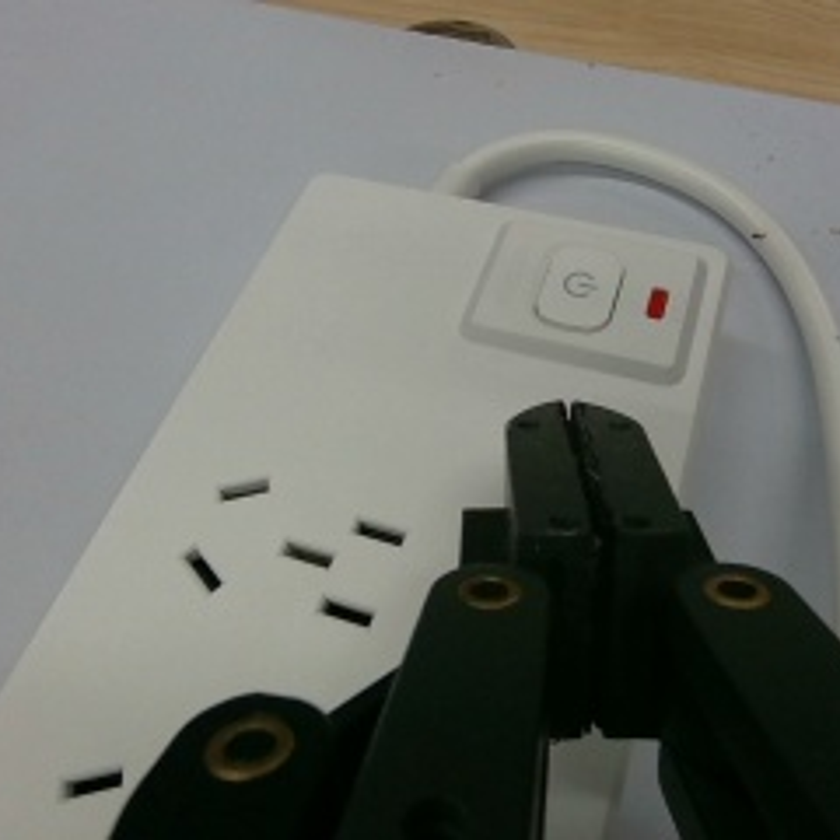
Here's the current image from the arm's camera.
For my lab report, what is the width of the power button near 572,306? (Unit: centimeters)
approx. 1.3 centimeters
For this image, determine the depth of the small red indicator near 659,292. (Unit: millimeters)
approx. 135 millimeters
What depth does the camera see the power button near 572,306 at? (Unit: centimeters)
approx. 13.4 centimeters
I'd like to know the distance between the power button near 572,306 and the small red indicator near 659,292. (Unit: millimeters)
approx. 16 millimeters
